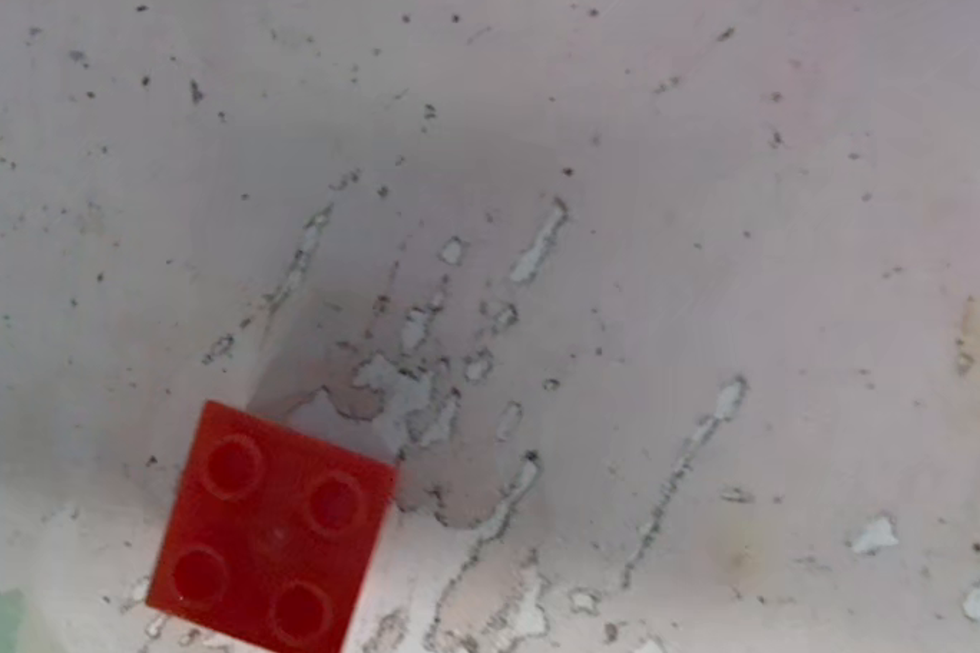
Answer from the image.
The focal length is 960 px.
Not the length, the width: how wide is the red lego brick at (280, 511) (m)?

about 0.031 meters

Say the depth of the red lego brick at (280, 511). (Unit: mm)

about 148 millimeters

